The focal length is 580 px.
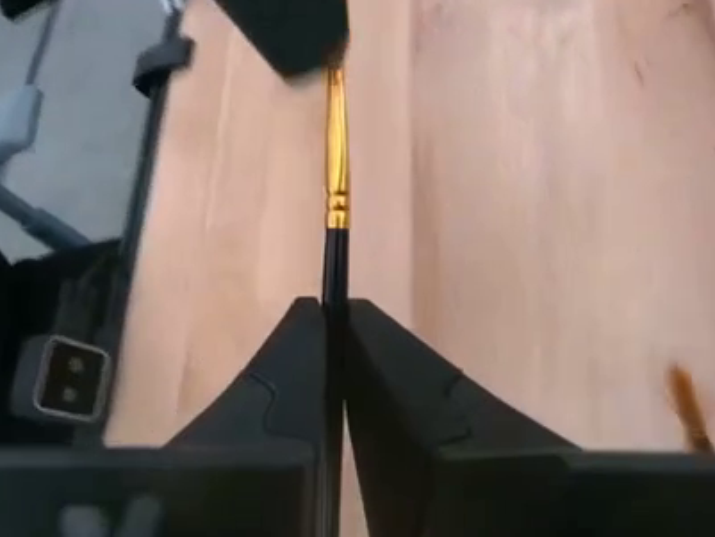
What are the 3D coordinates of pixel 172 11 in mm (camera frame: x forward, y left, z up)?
(461, 155, 215)

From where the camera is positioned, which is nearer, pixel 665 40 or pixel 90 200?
pixel 665 40

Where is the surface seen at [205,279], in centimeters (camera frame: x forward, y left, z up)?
(34.7, 9.4, -0.6)

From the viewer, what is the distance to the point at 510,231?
274 mm

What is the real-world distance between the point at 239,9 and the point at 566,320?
0.665 ft

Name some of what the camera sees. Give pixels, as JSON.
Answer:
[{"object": "brush", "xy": [336, 188]}]

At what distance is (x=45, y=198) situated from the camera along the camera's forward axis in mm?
1862

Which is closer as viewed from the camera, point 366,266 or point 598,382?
point 598,382

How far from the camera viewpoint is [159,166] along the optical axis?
1.321 ft

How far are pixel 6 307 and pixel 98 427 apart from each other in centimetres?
42.5

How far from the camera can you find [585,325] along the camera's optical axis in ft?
0.813

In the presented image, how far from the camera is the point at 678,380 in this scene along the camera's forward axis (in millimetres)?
228

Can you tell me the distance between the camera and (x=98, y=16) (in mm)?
2118

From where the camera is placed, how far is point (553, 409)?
24.2cm

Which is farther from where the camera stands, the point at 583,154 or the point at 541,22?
the point at 541,22

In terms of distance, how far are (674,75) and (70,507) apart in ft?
0.970

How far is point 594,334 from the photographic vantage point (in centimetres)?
24.5

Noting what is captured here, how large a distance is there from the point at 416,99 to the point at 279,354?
0.267m
